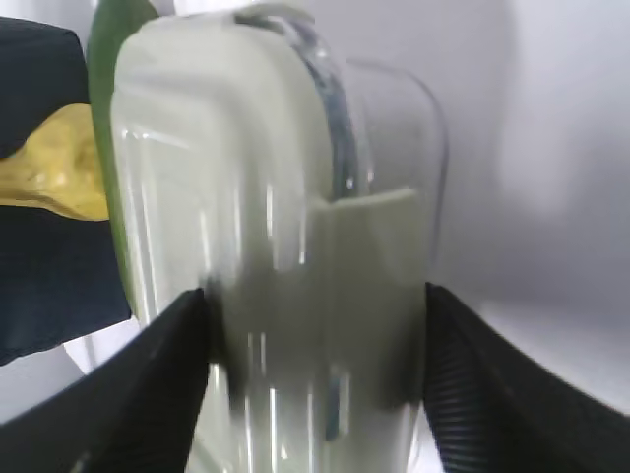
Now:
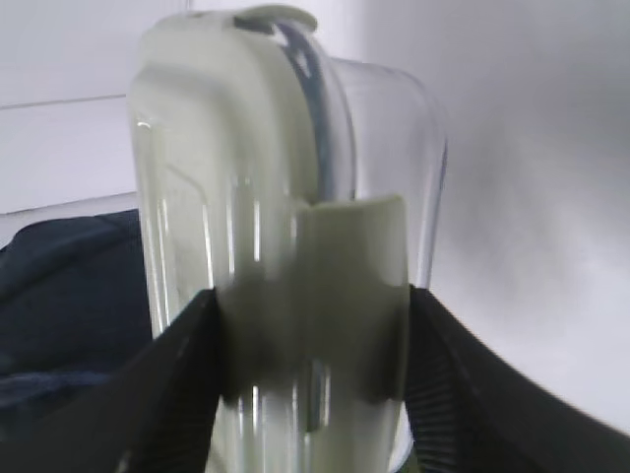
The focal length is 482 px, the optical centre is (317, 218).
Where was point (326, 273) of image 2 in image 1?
moved
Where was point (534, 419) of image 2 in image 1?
on the gripper
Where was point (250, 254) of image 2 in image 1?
moved
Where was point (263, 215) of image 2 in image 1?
moved
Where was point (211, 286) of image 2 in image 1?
moved
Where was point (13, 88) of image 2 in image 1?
out of view
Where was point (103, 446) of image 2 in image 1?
on the gripper
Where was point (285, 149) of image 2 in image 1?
moved
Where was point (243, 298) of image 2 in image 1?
moved
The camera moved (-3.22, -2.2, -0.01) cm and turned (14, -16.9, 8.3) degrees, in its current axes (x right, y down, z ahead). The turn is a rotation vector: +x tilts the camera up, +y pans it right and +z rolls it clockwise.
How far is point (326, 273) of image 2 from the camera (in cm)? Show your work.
In image 1: it moved, so can't triangulate
Depth: about 9.0 cm
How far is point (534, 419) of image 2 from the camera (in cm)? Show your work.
In image 1: it moves with the camera, so can't triangulate
Depth: about 6.7 cm
